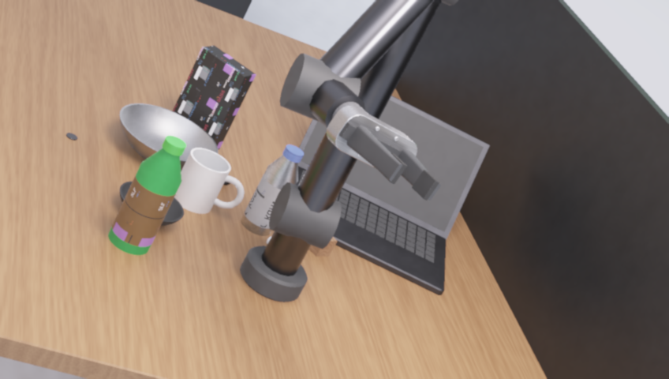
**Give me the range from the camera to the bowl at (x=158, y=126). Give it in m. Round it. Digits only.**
2.1

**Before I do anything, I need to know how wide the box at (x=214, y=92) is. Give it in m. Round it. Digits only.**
0.1

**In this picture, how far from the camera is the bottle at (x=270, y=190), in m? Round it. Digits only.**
1.9

